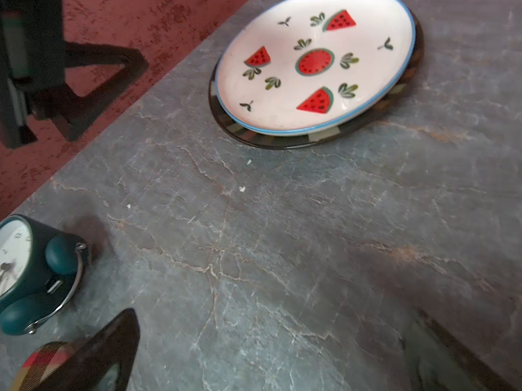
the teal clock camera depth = 22.3 cm.
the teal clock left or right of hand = Left.
